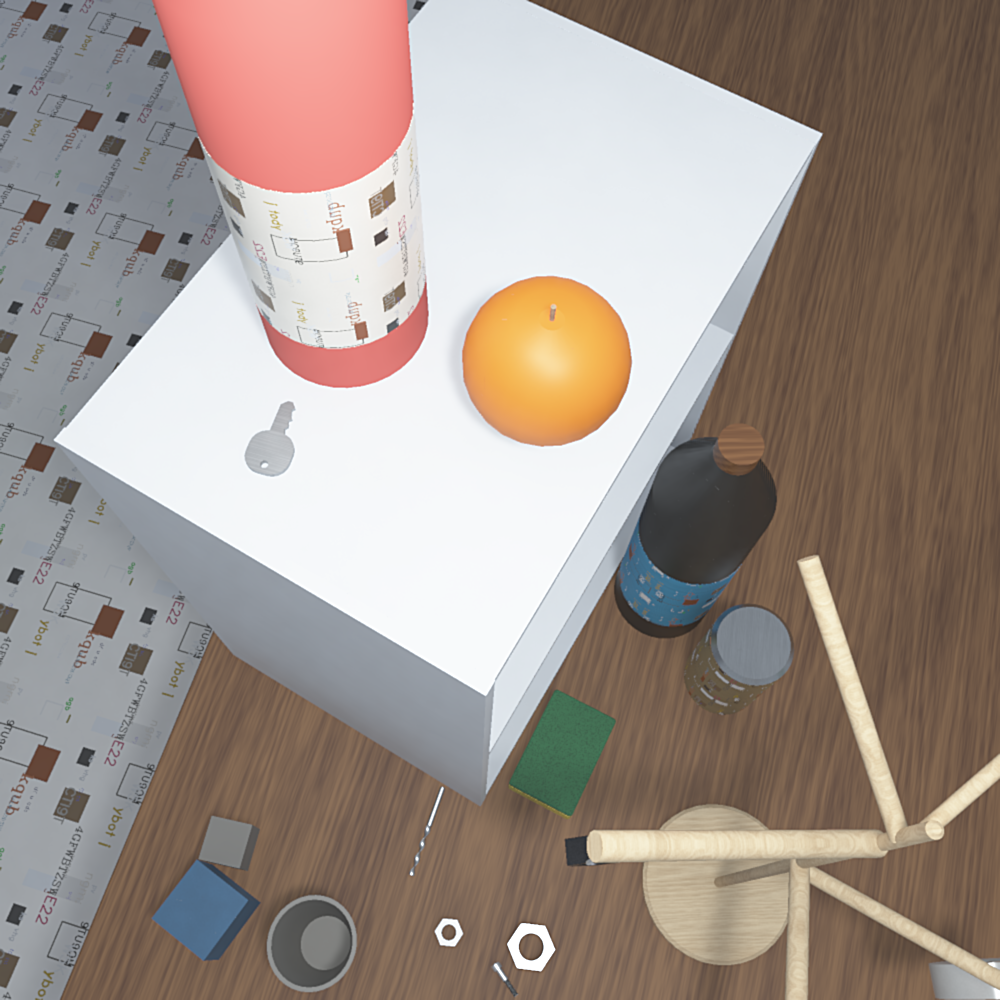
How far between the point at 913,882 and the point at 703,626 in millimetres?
270

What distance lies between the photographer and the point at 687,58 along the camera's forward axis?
121.6 centimetres

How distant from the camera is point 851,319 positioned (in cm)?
108.3

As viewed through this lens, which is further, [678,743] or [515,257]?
[678,743]

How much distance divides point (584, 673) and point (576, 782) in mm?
103

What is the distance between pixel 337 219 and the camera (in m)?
0.424

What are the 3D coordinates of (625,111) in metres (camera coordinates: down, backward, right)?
(-0.232, -0.626, 0.075)

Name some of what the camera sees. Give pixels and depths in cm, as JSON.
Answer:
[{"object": "block", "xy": [206, 911], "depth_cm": 80.1}]

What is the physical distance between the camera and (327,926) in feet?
2.766

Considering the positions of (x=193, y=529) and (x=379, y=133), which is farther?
(x=193, y=529)

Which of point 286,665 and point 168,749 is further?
point 168,749

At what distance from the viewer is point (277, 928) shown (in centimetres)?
77.6

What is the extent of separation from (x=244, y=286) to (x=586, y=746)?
49.4cm

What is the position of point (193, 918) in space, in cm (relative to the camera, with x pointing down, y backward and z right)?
(31.9, -79.9, -23.3)

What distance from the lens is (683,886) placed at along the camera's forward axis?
2.794 feet

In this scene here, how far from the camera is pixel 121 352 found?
1896 mm

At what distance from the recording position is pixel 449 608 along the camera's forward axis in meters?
0.504

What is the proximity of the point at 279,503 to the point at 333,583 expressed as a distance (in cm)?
5.1
